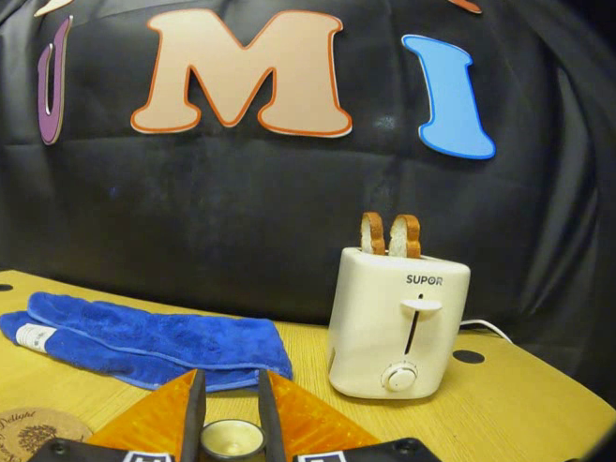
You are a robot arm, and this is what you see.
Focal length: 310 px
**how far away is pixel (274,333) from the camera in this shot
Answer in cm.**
I'd say 39.2 cm.

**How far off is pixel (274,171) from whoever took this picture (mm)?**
Maybe 477 mm.

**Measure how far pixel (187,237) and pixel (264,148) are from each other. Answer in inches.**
About 8.7 in, straight-line.

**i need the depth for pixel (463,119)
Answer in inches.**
Close to 18.8 in.

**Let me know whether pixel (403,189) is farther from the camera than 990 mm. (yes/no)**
no

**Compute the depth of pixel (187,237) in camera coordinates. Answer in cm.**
48.8 cm, roughly.

